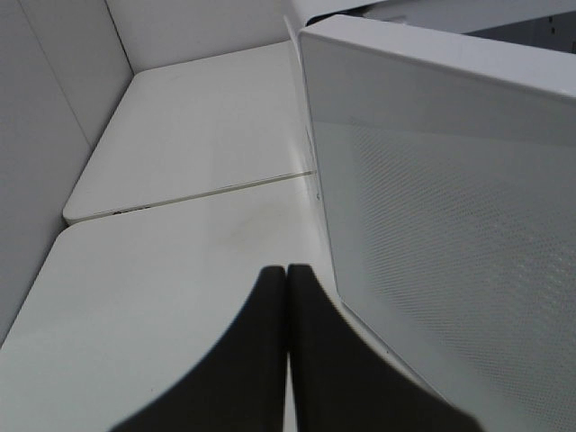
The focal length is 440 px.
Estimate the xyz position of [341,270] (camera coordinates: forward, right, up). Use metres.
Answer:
(0.376, 0.047, -0.063)

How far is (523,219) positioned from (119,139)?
2.437ft

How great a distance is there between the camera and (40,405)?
0.387 metres

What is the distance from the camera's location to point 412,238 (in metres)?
0.264

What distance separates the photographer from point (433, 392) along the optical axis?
0.325 metres

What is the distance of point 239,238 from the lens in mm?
518

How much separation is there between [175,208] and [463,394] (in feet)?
1.367

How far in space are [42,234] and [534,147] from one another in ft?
1.869

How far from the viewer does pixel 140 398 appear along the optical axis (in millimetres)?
374

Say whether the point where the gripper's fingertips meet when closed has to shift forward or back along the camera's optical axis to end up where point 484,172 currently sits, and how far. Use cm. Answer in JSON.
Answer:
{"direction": "forward", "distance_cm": 7.4}

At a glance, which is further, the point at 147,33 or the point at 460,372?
the point at 147,33

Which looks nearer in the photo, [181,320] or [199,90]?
[181,320]

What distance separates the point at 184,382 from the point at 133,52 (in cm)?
110.4

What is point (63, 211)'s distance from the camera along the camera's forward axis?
62.8cm

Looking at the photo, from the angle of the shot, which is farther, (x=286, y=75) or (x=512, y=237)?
(x=286, y=75)

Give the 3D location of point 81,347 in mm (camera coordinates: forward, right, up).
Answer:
(431, -197, -146)

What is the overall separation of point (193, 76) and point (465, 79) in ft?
2.951

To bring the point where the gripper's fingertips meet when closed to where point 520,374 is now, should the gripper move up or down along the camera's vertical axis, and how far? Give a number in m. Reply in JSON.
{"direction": "down", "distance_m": 0.062}

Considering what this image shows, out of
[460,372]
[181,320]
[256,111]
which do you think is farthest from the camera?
[256,111]

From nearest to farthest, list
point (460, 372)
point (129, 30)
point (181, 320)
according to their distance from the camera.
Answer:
point (460, 372) < point (181, 320) < point (129, 30)

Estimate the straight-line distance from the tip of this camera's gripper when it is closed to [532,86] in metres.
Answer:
0.116

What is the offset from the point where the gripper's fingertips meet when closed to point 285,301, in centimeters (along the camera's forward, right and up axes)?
(-2.2, 0.0, 0.9)

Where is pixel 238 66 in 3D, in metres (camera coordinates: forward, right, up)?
(1.002, -0.106, 0.293)

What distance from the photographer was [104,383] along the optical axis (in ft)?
1.288

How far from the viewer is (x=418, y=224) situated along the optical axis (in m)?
0.253

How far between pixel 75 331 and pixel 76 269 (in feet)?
0.329

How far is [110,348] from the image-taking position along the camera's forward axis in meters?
0.424
